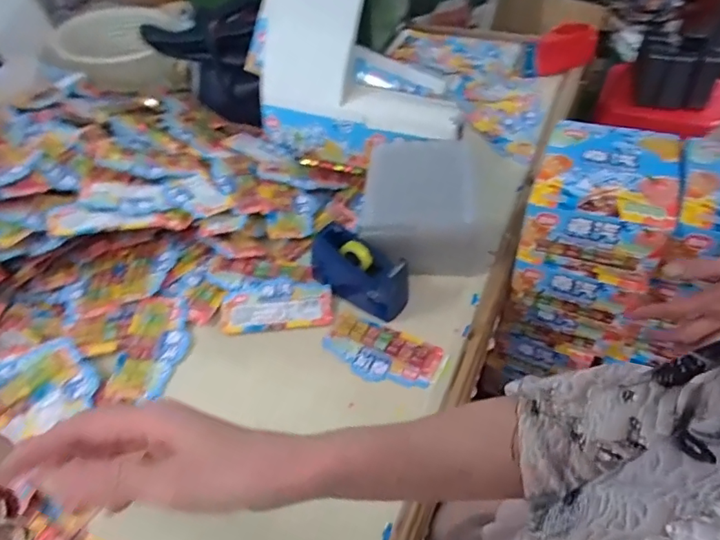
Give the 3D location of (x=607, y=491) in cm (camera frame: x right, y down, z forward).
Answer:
(13.3, 11.9, 26.3)

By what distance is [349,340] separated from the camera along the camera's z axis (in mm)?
626

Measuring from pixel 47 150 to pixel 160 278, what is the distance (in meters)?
0.28

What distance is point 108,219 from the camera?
0.69m

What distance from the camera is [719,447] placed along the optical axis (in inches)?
8.94

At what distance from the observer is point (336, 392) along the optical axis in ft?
1.91

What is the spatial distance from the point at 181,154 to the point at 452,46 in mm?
708

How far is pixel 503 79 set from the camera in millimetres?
1040

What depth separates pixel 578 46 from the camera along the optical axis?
1000 mm

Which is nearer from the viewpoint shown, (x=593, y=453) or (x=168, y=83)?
(x=593, y=453)

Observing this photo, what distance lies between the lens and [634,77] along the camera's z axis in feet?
3.90

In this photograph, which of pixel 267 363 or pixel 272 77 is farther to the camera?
pixel 272 77

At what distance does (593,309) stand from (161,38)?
82.9 cm

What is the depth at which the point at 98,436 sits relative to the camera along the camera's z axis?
25.5 centimetres

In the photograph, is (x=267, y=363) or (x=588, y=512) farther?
(x=267, y=363)

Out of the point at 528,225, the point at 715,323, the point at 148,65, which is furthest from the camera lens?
the point at 148,65

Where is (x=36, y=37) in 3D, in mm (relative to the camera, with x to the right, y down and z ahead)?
(-661, -475, 1003)

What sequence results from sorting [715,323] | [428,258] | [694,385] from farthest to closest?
1. [428,258]
2. [715,323]
3. [694,385]

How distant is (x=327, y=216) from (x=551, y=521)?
541mm

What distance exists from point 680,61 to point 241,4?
0.99 meters

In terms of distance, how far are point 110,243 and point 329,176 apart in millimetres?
356

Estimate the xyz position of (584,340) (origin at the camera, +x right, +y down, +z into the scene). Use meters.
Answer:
(0.321, 0.101, 0.704)

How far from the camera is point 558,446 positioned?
13.11 inches
